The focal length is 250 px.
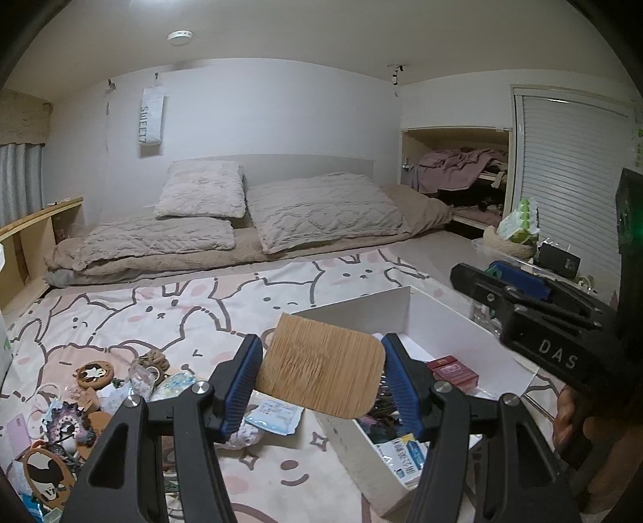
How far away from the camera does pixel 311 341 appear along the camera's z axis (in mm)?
111

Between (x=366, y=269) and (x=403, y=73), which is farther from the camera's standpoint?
(x=403, y=73)

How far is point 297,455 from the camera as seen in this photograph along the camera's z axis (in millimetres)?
253

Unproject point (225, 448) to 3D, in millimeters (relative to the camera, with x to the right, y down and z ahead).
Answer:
(-125, 229, 251)

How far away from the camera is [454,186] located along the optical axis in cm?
112.3

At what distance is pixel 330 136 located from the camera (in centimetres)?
123.6

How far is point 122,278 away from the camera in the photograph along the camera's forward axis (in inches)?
25.89

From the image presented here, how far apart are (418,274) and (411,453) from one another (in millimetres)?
610

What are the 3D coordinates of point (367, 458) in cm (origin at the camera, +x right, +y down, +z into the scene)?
(4.5, 16.8, 17.9)

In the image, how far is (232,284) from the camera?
68.6cm

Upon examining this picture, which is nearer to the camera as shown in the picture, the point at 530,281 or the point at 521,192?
the point at 530,281

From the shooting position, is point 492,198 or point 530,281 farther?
point 492,198

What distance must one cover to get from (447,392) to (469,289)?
0.09 metres

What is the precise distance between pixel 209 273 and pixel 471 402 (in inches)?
32.27

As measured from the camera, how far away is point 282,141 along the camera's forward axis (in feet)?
3.76

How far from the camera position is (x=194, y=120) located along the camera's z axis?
0.91 m

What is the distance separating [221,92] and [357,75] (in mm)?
802

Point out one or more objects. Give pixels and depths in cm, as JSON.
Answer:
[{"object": "red card pack", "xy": [452, 372], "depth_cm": 32.5}, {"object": "open white rectangular box", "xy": [437, 314], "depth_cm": 40.8}, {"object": "pink rabbit-print blanket", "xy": [180, 317], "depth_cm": 52.9}]
